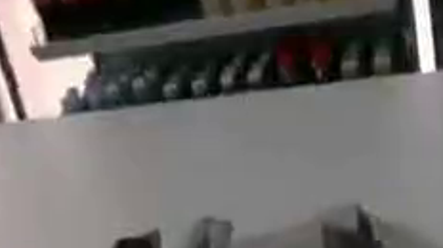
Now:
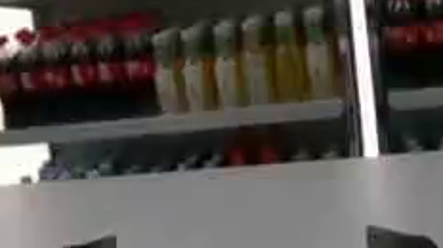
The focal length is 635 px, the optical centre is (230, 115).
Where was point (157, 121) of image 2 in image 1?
[200, 25]
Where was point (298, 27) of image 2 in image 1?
out of view
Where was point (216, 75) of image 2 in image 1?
out of view
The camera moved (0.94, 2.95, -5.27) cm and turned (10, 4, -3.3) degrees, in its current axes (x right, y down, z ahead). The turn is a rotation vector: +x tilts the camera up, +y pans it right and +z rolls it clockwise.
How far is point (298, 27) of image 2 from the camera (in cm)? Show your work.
In image 1: out of view, so can't triangulate
Estimated depth: about 143.4 cm
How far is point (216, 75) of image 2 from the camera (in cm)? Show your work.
In image 1: out of view, so can't triangulate
Estimated depth: about 147.2 cm
